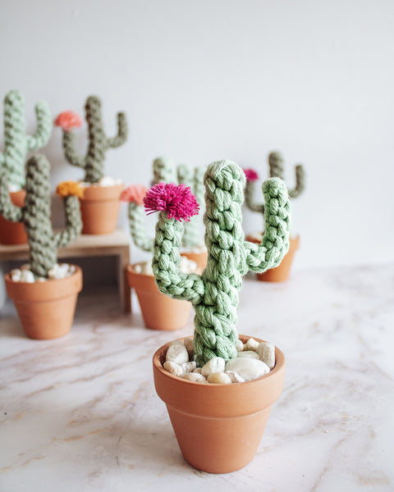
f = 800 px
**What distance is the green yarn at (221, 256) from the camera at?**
16.0 inches

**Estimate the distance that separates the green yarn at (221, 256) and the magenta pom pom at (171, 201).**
1.5 inches

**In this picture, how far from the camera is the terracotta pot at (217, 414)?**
15.1 inches

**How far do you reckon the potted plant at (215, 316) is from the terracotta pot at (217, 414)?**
2.1 inches

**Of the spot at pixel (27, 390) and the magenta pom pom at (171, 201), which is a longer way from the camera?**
The spot at pixel (27, 390)

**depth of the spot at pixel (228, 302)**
16.2 inches

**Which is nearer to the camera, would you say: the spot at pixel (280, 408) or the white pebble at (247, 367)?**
The white pebble at (247, 367)

